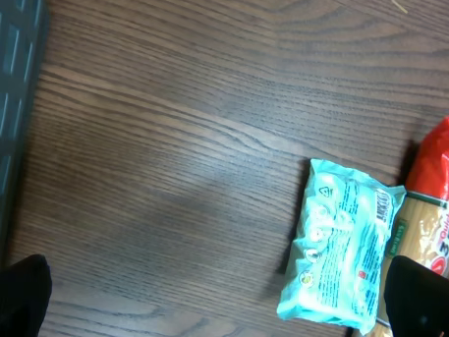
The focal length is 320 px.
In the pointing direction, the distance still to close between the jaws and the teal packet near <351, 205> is 13.9 cm.
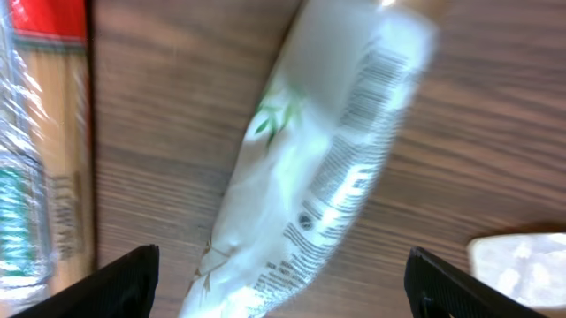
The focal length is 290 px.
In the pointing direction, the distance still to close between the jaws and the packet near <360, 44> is 3.4 cm.
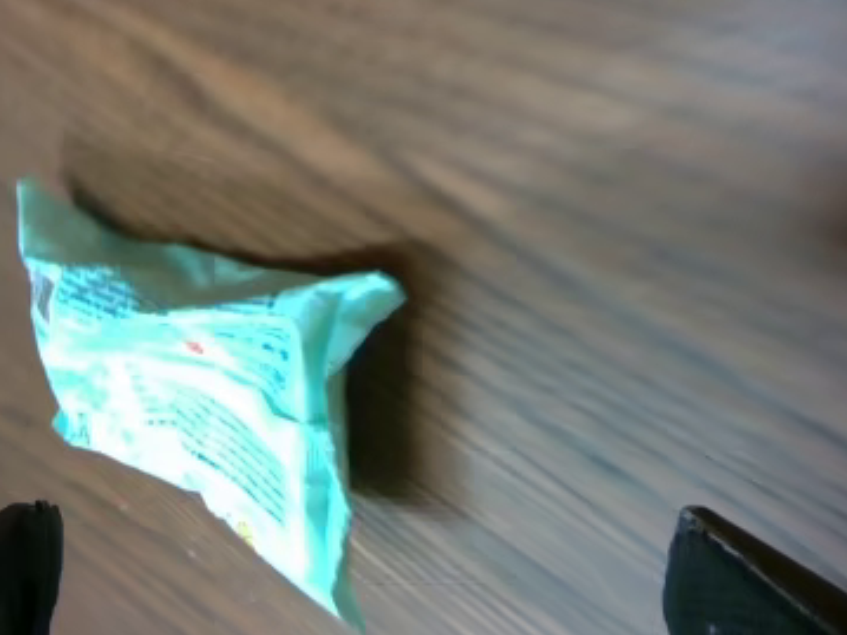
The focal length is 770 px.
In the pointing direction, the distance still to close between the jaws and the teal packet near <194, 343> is 7.6 cm.
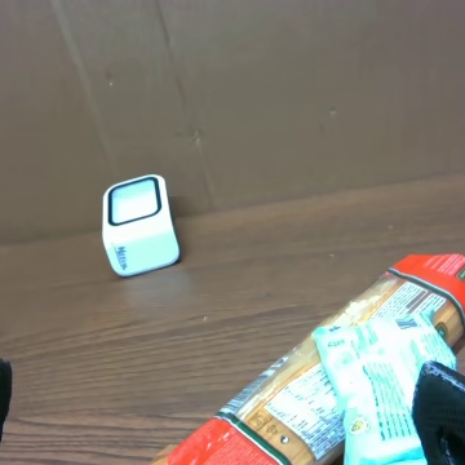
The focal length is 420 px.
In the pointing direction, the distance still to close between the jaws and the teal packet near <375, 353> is 13.1 cm.
